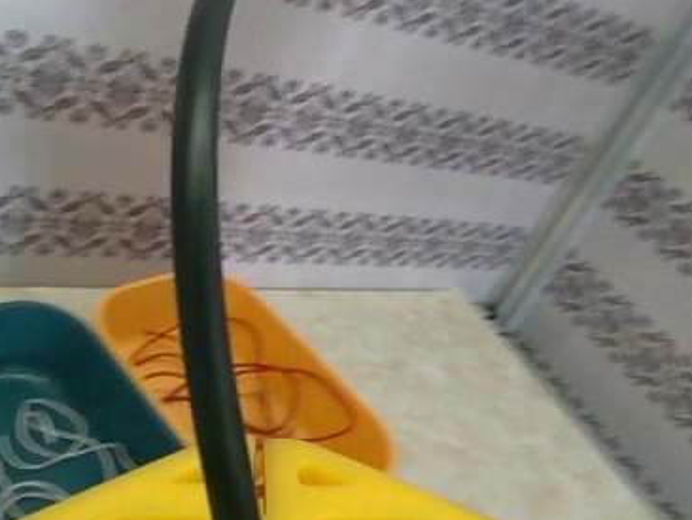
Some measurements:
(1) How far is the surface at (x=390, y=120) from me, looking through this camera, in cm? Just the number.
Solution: 72.7
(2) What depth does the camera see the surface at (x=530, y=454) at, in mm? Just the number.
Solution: 766
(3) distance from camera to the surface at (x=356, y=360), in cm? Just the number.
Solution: 76.4
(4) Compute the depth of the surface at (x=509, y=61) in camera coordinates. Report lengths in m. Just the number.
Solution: 0.751
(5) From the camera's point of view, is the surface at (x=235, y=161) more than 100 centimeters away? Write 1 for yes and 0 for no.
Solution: 0
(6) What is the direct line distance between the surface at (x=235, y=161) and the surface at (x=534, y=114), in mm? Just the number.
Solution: 345
